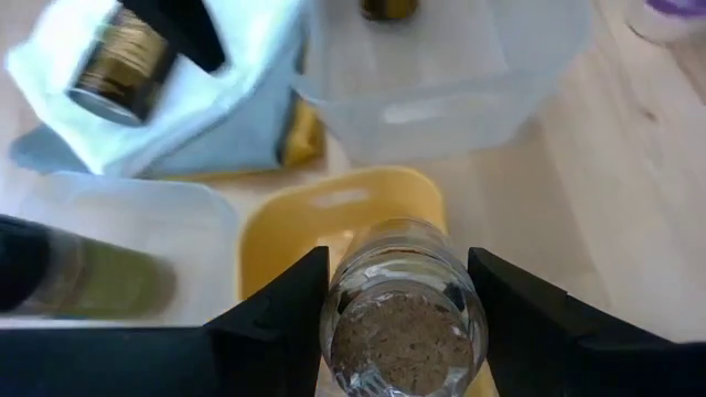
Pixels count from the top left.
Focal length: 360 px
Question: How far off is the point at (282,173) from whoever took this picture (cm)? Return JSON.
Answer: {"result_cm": 25.4}

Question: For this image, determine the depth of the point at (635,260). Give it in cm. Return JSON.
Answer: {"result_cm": 19.3}

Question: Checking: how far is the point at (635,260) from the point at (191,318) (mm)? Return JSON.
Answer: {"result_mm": 265}

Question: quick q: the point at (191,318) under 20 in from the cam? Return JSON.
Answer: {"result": true}

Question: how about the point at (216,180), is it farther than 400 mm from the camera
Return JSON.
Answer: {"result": false}

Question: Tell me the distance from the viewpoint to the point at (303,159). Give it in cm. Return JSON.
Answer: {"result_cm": 25.4}

